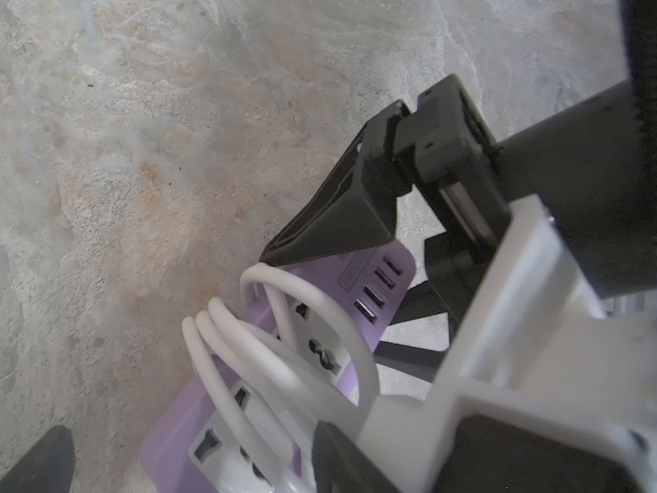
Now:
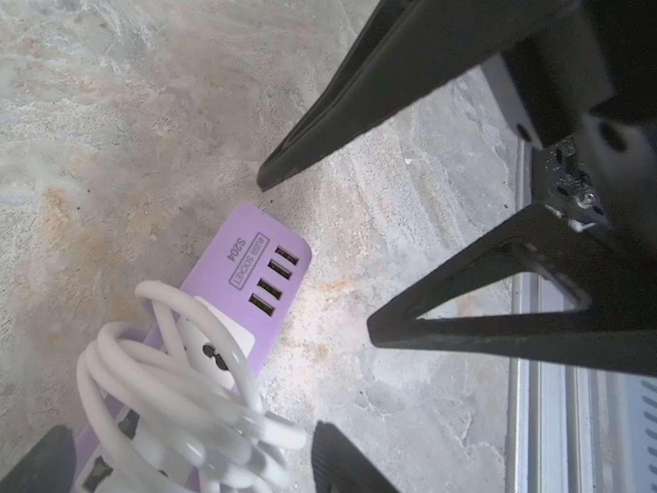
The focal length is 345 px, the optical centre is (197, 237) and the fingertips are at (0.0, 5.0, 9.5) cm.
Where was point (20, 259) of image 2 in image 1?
[115, 225]
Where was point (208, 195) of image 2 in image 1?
[292, 186]
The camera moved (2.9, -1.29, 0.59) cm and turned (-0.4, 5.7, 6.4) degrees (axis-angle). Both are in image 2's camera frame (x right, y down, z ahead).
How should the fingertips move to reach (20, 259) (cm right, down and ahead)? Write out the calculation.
Match in image 1: (115, 225)
Lens distortion: small
With the camera's turn undone = (115, 225) rotated by (0.4, -5.7, -6.4) degrees = (77, 234)
Parallax in x = 77 − 20 = 57 px
Pixels from centre = 77 − 197 = -120 px
Depth = (focal length × move right − pixels from centre × move ahead) ÷ parallax = (345 × 2.9 − (-120) × 0.59) ÷ 57 = (1000.5 − (-70.8)) ÷ 57 = 1071.3 ÷ 57 = 18.8 cm
Right of the camera = (x − centre x) × depth ÷ focal length = (20 − 197) × 18.8 ÷ 345 = -9.6 cm
Down from the camera = (y − centre y) × depth ÷ focal length = (259 − 237) × 18.8 ÷ 345 = 1.2 cm
From the fingertips = (right, down, depth) − fingertips = (-9.6, 1.2, 18.8) − (0.0, 5.0, 9.5) = (-9.6, -3.8, 9.3) cm
Between the fingers? no
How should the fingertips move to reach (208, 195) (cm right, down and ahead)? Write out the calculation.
Match in image 1: (292, 186)
Lens distortion: small
With the camera's turn undone = (292, 186) rotated by (0.4, -5.7, -6.4) degrees = (250, 176)
Parallax in x = 250 − 208 = 42 px
Pixels from centre = 250 − 197 = 53 px
Depth = (focal length × move right − pixels from centre × move ahead) ÷ parallax = (345 × 2.9 − 53 × 0.59) ÷ 42 = (1000.5 − 31.27) ÷ 42 = 969.23 ÷ 42 = 23.1 cm
Right of the camera ≈ 0.7 cm
Down from the camera ≈ -2.6 cm
From the fingertips = (right, down, depth) − fingertips = (0.7, -2.6, 23.1) − (0.0, 5.0, 9.5) = (0.7, -7.6, 13.6) cm
Between the fingers? no
